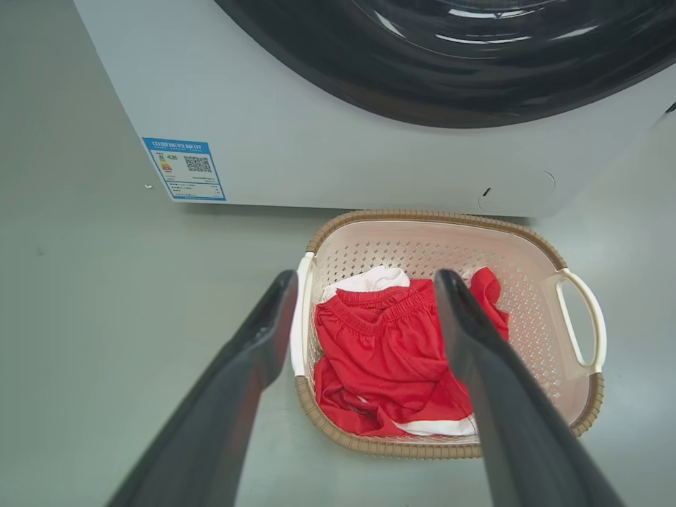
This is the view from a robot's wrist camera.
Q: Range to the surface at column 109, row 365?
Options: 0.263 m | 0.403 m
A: 0.403 m
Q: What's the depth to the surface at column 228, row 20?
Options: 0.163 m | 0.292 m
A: 0.292 m
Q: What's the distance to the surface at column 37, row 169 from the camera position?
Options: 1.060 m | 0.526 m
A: 0.526 m
